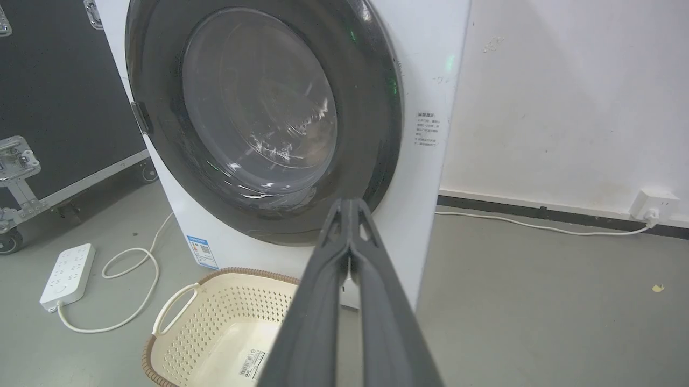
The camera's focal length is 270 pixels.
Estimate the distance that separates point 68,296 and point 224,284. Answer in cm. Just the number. 50.6
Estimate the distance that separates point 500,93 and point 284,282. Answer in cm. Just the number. 79.9
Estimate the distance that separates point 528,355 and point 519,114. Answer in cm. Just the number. 65.0
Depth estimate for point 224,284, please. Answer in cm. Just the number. 58.2
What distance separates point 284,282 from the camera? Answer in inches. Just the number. 21.9
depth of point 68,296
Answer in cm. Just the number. 67.9
